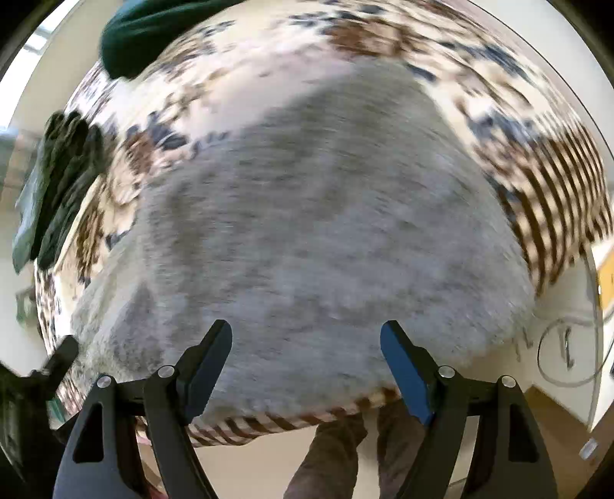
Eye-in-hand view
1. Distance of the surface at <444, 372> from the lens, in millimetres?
I'd estimate 70 millimetres.
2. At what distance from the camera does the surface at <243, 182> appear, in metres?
Approximately 0.180 metres.
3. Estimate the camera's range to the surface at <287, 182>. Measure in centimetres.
Close to 17.3 centimetres.
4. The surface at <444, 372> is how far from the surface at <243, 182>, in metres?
Approximately 0.183 metres.
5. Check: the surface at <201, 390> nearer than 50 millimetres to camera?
No
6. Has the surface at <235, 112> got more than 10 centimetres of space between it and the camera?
Yes
